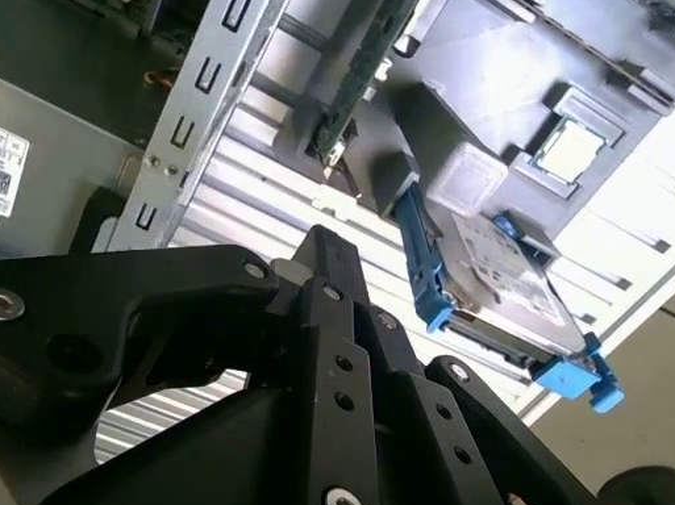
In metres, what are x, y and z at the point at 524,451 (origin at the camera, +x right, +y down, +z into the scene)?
(0.035, 0.037, 0.097)

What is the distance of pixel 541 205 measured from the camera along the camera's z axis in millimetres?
383

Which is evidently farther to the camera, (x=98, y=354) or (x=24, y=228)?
(x=24, y=228)

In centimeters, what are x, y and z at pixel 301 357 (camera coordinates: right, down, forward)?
(-0.6, 1.9, 9.2)

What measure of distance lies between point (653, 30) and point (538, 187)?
0.11m

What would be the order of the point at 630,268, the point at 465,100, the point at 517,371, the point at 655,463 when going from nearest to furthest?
the point at 465,100 → the point at 630,268 → the point at 517,371 → the point at 655,463

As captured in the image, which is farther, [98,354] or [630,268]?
[630,268]

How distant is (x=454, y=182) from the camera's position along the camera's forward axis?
225 millimetres

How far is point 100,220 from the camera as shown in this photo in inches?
7.84

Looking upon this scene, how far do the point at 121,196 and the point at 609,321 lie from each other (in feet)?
1.33

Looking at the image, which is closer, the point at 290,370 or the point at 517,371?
the point at 290,370

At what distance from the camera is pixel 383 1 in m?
0.30

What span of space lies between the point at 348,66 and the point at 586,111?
0.15m

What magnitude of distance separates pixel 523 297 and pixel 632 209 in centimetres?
16.9

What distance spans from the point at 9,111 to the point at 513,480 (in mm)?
206

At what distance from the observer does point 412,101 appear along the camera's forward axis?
0.34 m

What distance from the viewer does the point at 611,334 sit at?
0.46 meters

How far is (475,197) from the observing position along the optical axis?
22.9 cm

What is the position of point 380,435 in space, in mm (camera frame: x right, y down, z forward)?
(8, 32, 90)

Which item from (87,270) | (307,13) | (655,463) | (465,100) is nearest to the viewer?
(87,270)

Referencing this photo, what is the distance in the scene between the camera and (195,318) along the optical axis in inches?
3.82

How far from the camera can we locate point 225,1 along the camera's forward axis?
162mm

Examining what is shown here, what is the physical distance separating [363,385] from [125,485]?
0.138ft
